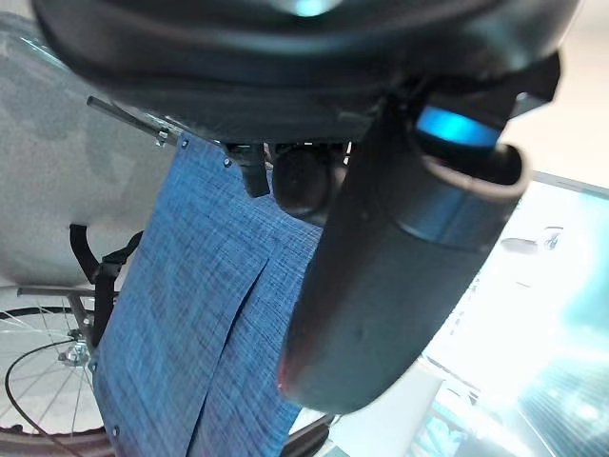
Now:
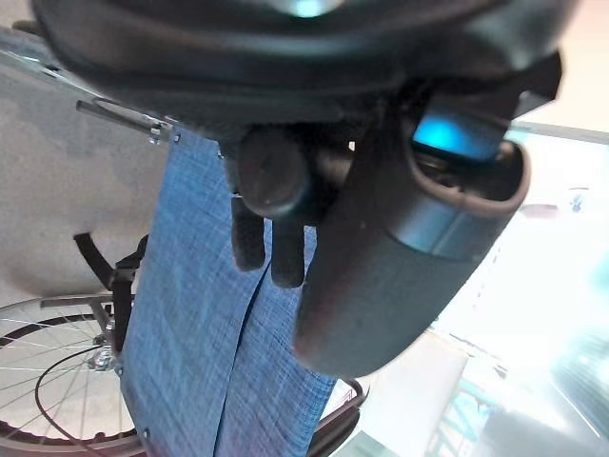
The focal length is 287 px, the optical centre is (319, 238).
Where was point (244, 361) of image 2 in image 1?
[230, 358]
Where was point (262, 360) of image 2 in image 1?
[248, 357]
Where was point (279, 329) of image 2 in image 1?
[268, 329]
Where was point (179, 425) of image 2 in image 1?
[153, 422]
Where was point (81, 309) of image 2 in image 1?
[58, 302]
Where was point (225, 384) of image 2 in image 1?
[207, 380]
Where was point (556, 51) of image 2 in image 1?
on the gripper
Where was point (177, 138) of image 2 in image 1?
[185, 143]
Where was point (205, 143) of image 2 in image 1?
[212, 151]
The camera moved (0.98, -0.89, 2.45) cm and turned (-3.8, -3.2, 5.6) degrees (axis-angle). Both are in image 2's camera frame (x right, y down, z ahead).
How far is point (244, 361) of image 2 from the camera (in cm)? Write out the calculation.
Match in image 1: (230, 358)
Lens distortion: small
With the camera's turn undone = (230, 358) rotated by (3.8, 3.2, -5.6) degrees = (260, 342)
Shift in y = 342 - 361 = -19 px
Pixels from centre = 342 - 238 = 104 px
Depth = (focal length · move down - pixels from centre · move ahead) / shift = (287 · (-0.89) - 104 · 2.45) / (-19) = (-255.43 - 254.8) / (-19) = -510.23 / (-19) = 26.9 cm
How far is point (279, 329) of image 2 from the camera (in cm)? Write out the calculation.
Match in image 1: (268, 329)
Lens distortion: small
With the camera's turn undone = (268, 329) rotated by (3.8, 3.2, -5.6) degrees = (293, 312)
Shift in y = 312 - 329 = -17 px
Pixels from centre = 312 - 238 = 74 px
Depth = (focal length · move down - pixels from centre · move ahead) / shift = (287 · (-0.89) - 74 · 2.45) / (-17) = (-255.43 - 181.3) / (-17) = -436.73 / (-17) = 25.7 cm
